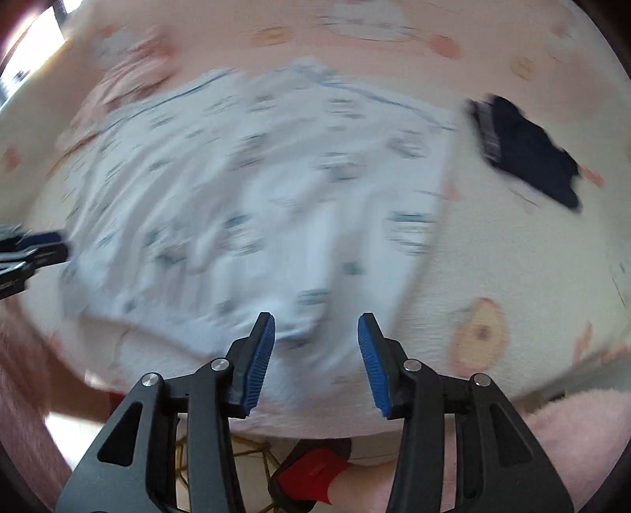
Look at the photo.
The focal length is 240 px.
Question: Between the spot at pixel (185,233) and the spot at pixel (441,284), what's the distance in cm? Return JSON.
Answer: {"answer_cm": 19.4}

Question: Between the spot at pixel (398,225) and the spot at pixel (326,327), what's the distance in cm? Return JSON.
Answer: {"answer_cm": 9.1}

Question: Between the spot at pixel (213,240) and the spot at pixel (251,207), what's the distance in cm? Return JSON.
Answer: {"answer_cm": 3.7}

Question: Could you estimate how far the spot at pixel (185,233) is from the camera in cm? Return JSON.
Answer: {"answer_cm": 16.3}

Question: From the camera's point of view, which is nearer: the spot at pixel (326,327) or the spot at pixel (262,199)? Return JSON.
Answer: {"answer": "spot at pixel (326,327)"}

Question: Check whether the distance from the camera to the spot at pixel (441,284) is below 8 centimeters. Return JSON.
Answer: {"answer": false}

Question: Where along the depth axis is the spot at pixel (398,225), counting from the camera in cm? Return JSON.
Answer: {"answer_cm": 17.2}

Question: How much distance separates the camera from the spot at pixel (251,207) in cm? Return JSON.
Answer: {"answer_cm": 17.1}

